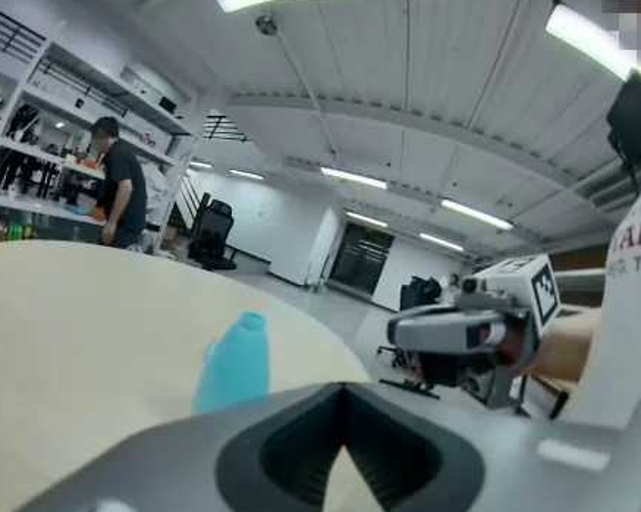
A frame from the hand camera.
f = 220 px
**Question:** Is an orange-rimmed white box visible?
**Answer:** no

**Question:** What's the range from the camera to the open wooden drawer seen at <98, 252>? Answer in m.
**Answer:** I don't see any open wooden drawer in this image.

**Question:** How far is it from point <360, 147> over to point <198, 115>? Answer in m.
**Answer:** In the real scene, point <360, 147> and point <198, 115> are separated by 2.49 meters, point to point.

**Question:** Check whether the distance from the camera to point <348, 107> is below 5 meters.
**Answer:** yes

